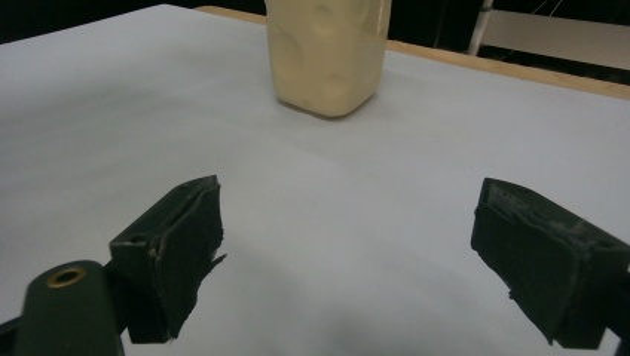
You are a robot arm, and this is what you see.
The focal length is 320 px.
1. distance from camera to the spot at <296, 340>? I need it in millimeters.
~143 mm.
2. distance from camera to the spot at <189, 269>? I need it in millimeters.
~76 mm.
3. distance from camera to the spot at <388, 189>? I need it in millimeters.
~215 mm.
4. distance from camera to the spot at <587, 313>? I need it in millimeters.
~65 mm.
